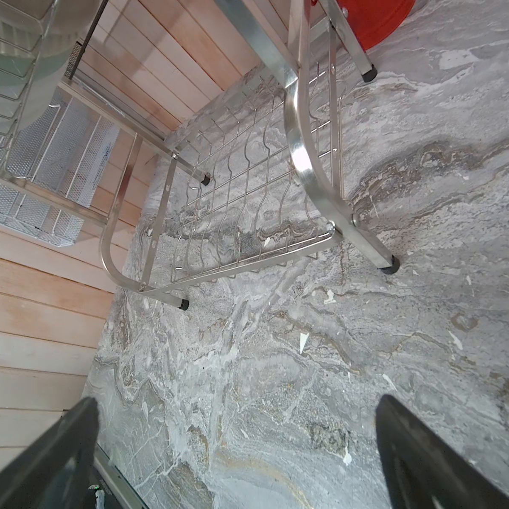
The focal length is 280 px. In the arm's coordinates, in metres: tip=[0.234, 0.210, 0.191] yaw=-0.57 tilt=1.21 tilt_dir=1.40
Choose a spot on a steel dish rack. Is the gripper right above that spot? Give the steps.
Steel dish rack: pixel (256, 158)
Going straight down, the gripper lands at: (415, 428)
Error right in the picture ≈ -0.119 m
Error up in the picture ≈ 0.356 m
Picture right, in the arm's axes = (cos(yaw), sin(yaw)) = (cos(-0.57), sin(-0.57)) = (0.842, -0.540)
Picture up, in the arm's axes = (-sin(yaw), cos(yaw)) = (0.540, 0.842)
Move = error right · picture right + error up · picture up = -0.119 · (0.842, -0.540) + 0.356 · (0.540, 0.842) = (0.092, 0.364) m
Target = tip + move = (0.234, 0.210) + (0.092, 0.364) = (0.326, 0.574) m
Distance to move = √(0.092² + 0.364²) = 0.375 m
Lined up (within 0.02 m)? 0.375 ≥ 0.02, so no
